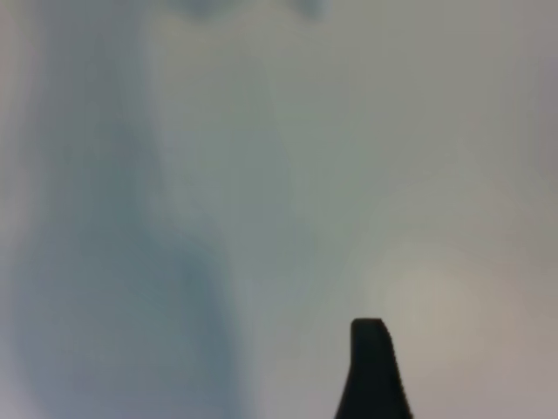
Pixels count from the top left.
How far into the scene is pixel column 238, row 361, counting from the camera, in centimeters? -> 23.7 cm
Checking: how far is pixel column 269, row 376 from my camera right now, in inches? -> 9.3 in
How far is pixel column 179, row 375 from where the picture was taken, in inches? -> 9.5 in
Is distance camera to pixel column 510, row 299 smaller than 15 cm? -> no
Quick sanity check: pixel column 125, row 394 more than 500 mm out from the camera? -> no
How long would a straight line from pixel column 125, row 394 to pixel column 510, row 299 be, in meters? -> 0.205 m
